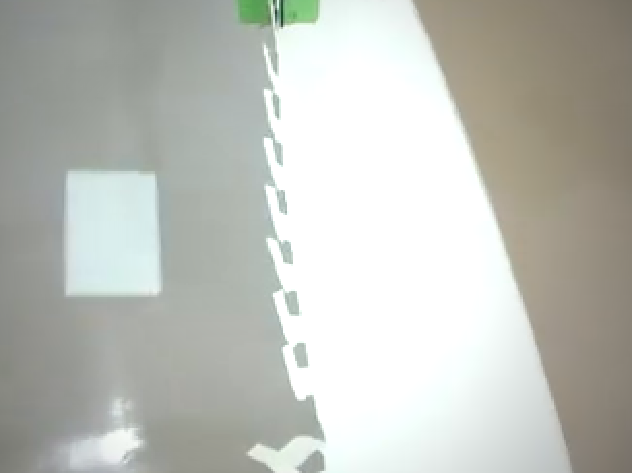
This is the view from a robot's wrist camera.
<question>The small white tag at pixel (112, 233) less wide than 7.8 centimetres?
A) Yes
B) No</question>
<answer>A) Yes</answer>
